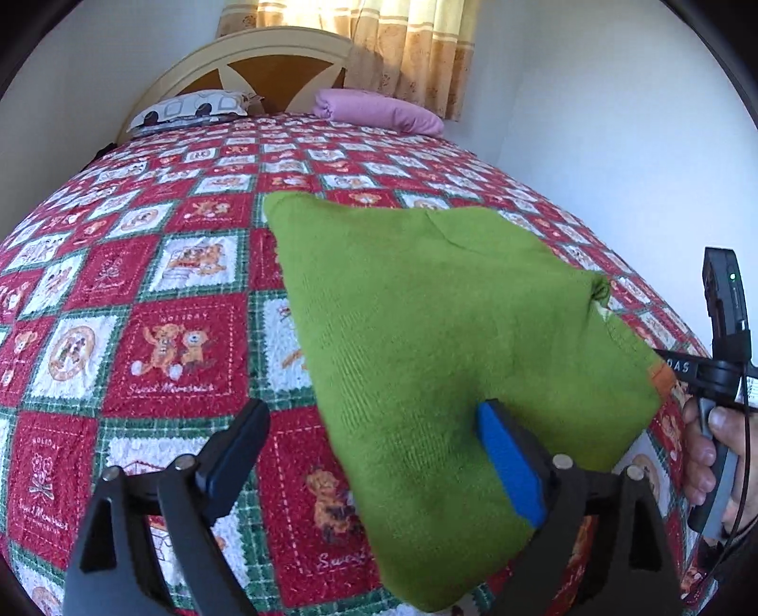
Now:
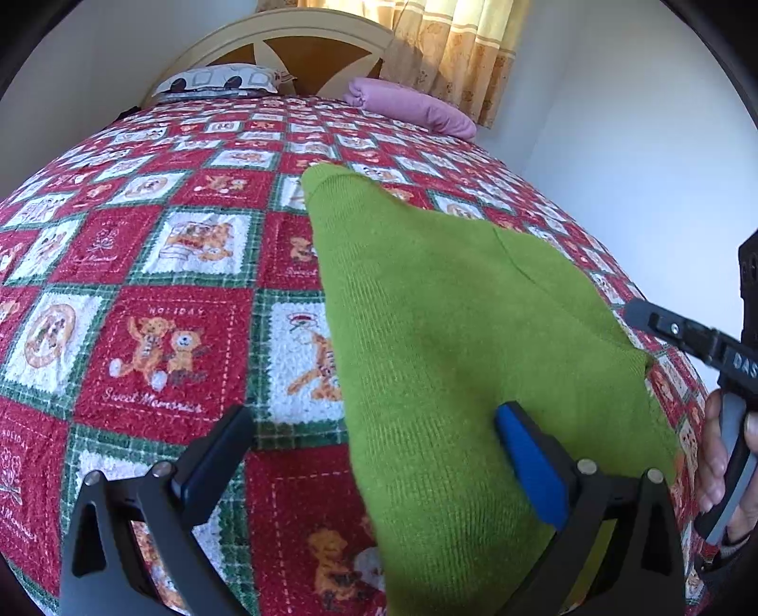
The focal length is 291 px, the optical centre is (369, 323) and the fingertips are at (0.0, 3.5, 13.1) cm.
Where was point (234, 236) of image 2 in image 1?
[225, 254]
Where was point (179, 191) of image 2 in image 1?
[171, 219]
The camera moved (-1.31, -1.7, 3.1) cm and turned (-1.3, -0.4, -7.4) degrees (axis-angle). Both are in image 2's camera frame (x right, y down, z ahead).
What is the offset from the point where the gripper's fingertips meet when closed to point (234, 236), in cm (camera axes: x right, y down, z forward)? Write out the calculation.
Same point in image 1: (225, 254)
Lens distortion: too large to triangulate
Depth ≈ 18.9 cm
Right of the camera ≈ -9.9 cm
Down from the camera ≈ -6.3 cm
From the fingertips = (right, down, depth) - fingertips = (-9.9, -6.3, 18.9) - (0.0, 3.5, 13.1) = (-9.9, -9.8, 5.8) cm
Between the fingers? no
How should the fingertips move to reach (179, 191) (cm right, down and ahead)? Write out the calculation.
Same point in image 1: (171, 219)
Lens distortion: too large to triangulate
Depth ≈ 21.2 cm
Right of the camera ≈ -18.1 cm
Down from the camera ≈ -12.6 cm
From the fingertips = (right, down, depth) - fingertips = (-18.1, -12.6, 21.2) - (0.0, 3.5, 13.1) = (-18.1, -16.1, 8.1) cm
Between the fingers? no
